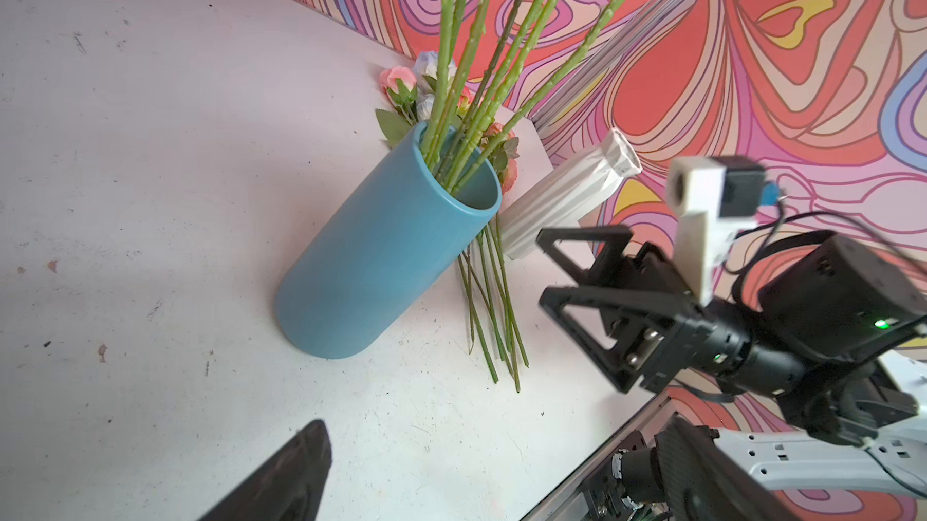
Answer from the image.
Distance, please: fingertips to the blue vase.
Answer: 139 millimetres.
